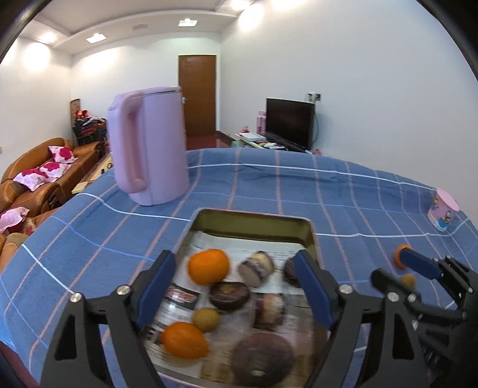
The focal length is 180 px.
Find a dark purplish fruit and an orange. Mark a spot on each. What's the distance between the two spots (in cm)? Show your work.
Dark purplish fruit: pixel (261, 358), depth ≈ 8.9 cm
Orange: pixel (208, 267), depth ≈ 16.7 cm
Difference across the image ≈ 6.1 cm
Depth difference = 16.7 - 8.9 = 7.8 cm
Total distance = sqrt(difference across the image^2 + depth difference^2) = sqrt(6.1^2 + 7.8^2) = 9.9 cm
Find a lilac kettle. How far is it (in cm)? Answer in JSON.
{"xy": [146, 131], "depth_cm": 25.4}
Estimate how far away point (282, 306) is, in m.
0.14
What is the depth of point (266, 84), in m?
2.04
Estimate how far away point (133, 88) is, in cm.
288.2
